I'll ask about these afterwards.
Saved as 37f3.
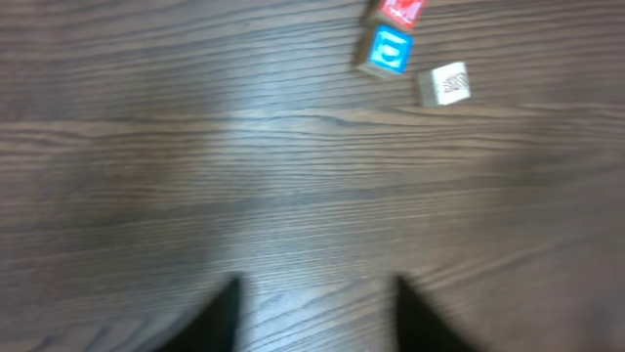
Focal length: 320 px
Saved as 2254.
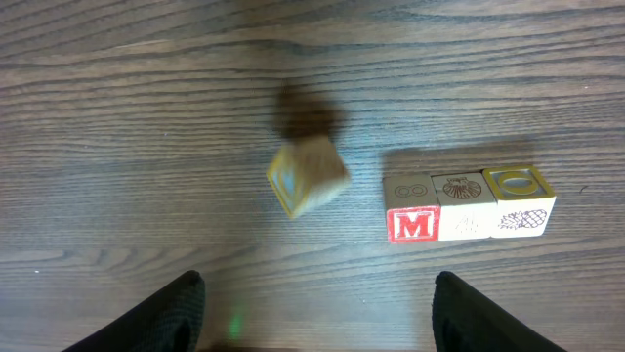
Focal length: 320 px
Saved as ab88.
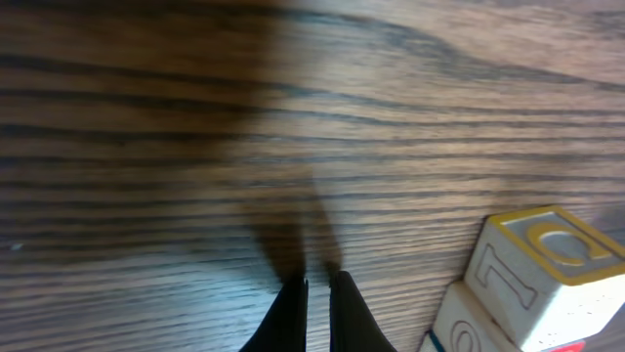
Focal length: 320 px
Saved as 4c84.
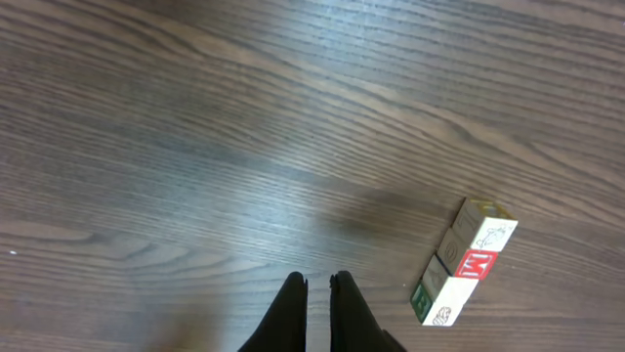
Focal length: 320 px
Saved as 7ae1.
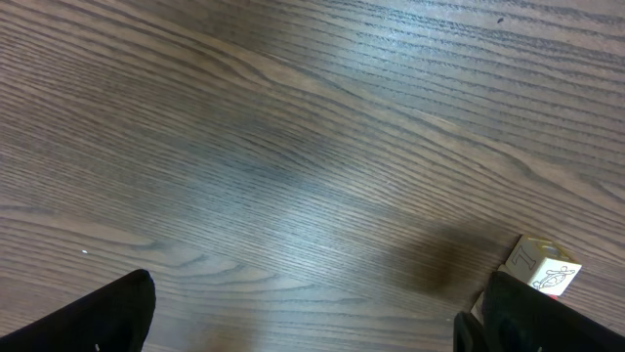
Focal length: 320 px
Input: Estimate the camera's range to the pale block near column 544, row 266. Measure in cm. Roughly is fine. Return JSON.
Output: {"answer_cm": 23}
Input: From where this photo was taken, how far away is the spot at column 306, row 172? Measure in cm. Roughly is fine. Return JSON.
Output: {"answer_cm": 23}
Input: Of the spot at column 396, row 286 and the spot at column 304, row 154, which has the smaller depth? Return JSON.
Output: {"answer": "spot at column 304, row 154"}
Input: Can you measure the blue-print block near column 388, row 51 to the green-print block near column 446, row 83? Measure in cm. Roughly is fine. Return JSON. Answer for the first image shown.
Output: {"answer_cm": 6}
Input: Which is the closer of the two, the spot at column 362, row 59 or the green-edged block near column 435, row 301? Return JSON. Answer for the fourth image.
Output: {"answer": "spot at column 362, row 59"}
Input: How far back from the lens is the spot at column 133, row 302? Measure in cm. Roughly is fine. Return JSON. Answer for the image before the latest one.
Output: {"answer_cm": 27}
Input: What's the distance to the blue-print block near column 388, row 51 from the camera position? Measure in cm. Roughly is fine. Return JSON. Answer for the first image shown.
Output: {"answer_cm": 25}
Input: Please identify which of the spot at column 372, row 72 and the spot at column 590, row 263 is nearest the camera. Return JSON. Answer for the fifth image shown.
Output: {"answer": "spot at column 372, row 72"}
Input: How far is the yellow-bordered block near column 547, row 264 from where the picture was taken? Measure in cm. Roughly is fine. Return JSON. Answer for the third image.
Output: {"answer_cm": 9}
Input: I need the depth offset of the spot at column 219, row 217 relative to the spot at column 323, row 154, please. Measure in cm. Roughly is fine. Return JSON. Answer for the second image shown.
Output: {"answer_cm": 7}
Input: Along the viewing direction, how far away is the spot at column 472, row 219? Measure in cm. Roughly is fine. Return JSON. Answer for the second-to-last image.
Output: {"answer_cm": 25}
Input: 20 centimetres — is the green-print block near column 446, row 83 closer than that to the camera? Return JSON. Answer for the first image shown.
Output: {"answer": false}
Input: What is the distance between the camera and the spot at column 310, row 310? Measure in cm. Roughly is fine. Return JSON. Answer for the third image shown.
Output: {"answer_cm": 11}
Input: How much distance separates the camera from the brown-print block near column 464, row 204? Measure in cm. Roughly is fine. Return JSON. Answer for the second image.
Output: {"answer_cm": 18}
